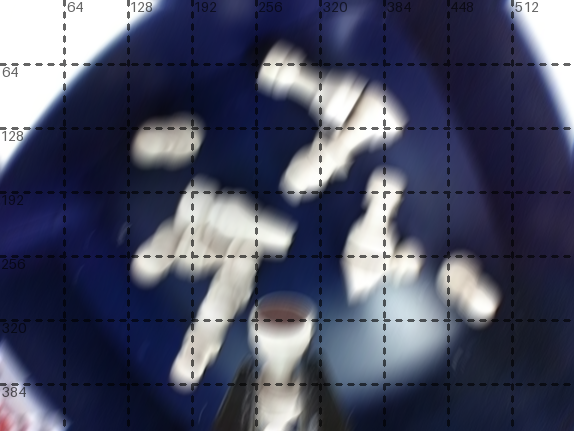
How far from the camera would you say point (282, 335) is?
~7.8 centimeters
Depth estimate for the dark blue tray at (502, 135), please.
~6.8 centimeters
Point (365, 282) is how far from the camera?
~9.9 centimeters
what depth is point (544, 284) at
~7.6 centimeters
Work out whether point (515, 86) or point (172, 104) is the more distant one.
point (172, 104)
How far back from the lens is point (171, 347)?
~13.1 centimeters
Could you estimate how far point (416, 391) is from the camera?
~12.1 centimeters
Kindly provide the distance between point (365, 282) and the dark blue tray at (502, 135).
~6.4 centimeters
